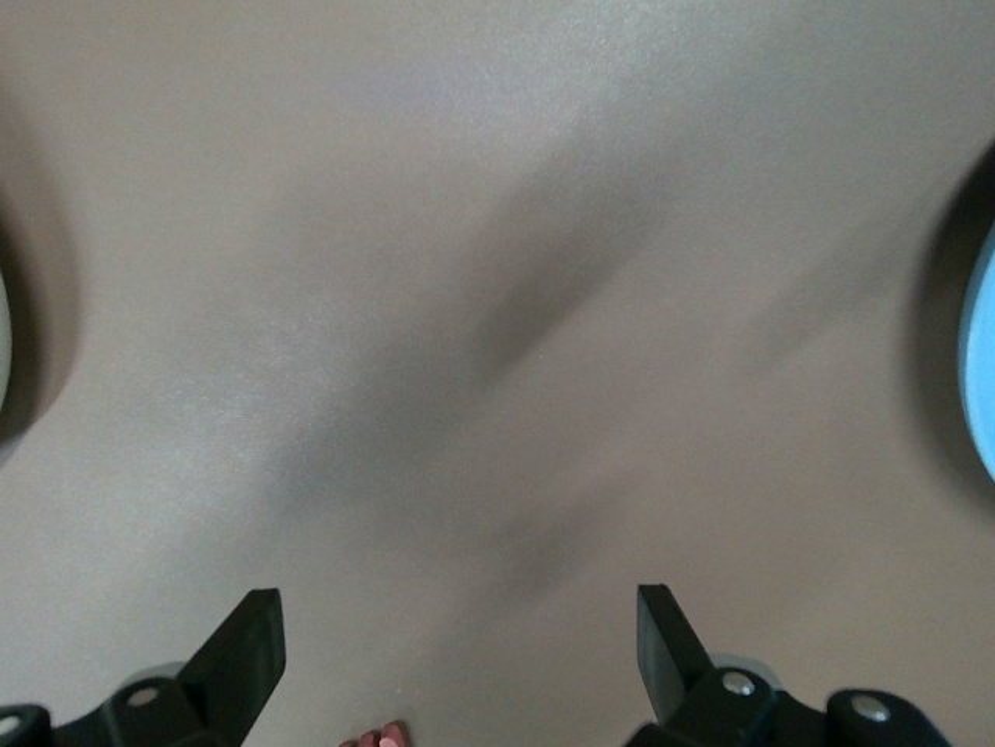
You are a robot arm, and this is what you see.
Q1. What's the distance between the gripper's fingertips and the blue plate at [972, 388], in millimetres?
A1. 175 millimetres

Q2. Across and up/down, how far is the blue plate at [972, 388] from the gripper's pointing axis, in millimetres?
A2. 164 millimetres to the right / 52 millimetres up

